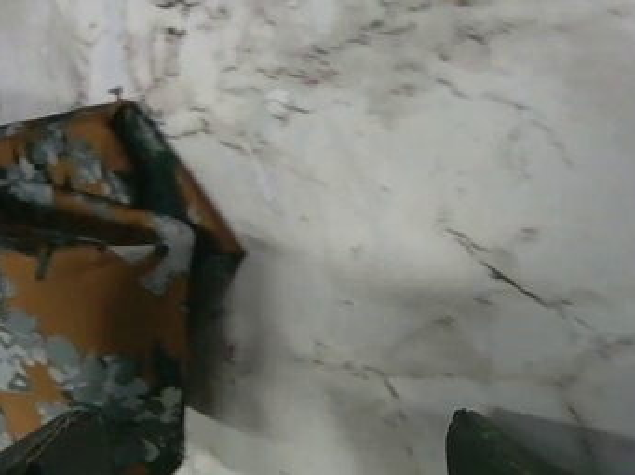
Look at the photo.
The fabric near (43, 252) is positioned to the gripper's left.
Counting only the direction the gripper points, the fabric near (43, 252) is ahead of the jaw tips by 3.5 centimetres.
